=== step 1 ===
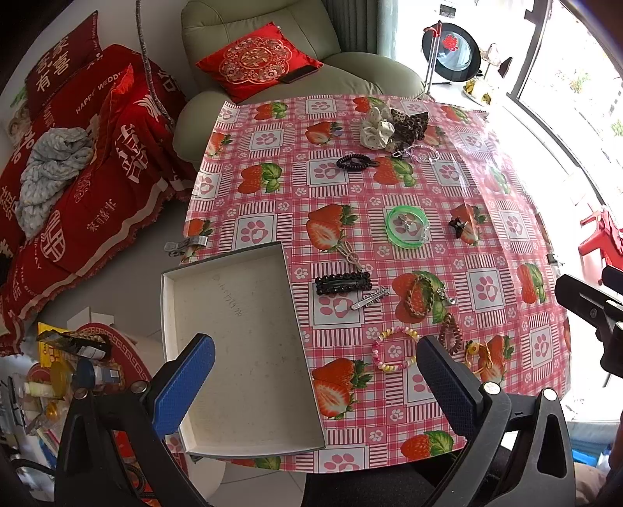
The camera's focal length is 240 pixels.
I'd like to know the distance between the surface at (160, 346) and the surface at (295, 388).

27.9 in

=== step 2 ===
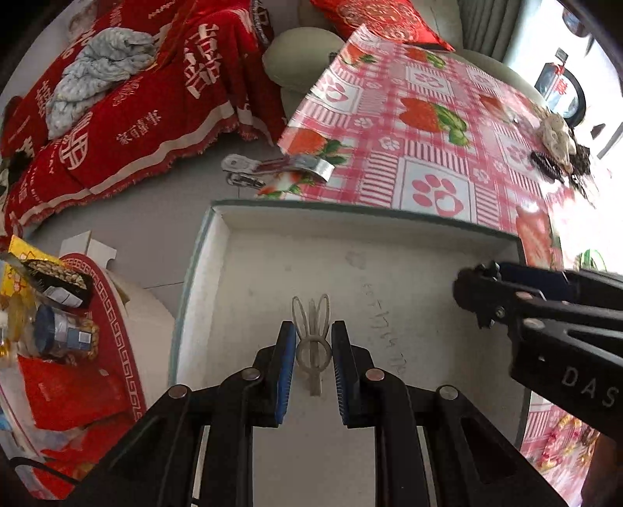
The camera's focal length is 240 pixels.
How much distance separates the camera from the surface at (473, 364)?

4.9 in

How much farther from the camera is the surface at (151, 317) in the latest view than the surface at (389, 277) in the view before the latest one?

5.2 in

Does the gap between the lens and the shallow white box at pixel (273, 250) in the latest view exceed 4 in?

yes

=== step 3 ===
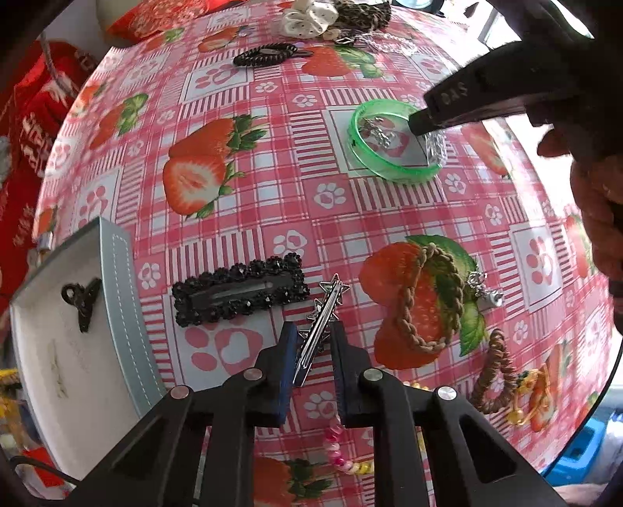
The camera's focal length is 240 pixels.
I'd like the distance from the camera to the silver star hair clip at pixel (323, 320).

5.0 in

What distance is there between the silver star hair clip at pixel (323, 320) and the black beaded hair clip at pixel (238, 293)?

1.9 in

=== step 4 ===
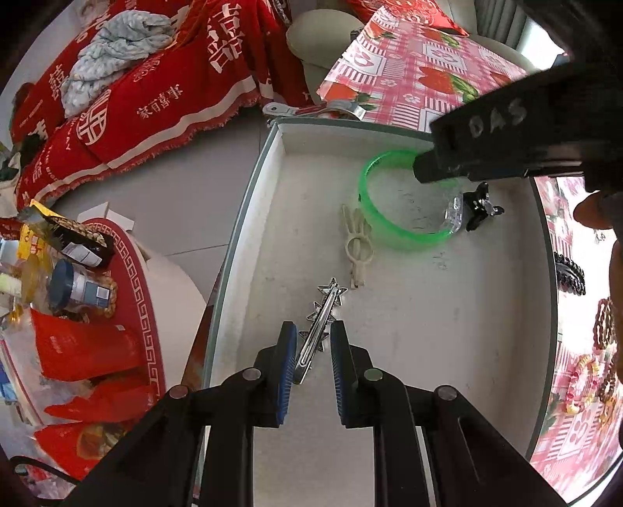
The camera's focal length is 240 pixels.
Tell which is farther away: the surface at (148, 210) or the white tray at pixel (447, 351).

the surface at (148, 210)

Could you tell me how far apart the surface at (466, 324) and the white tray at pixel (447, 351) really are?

0.8 in

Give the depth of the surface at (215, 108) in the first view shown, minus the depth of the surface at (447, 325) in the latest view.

21.5 in

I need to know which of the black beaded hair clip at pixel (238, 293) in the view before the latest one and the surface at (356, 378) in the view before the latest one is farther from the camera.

the black beaded hair clip at pixel (238, 293) in the view before the latest one

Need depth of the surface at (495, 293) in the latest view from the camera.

5.2 in

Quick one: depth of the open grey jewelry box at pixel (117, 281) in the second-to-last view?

4.3 in

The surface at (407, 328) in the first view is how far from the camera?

12.2 in

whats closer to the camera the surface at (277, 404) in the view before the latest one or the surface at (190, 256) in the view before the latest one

the surface at (277, 404) in the view before the latest one

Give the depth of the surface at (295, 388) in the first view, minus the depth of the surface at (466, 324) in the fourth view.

6.6 in

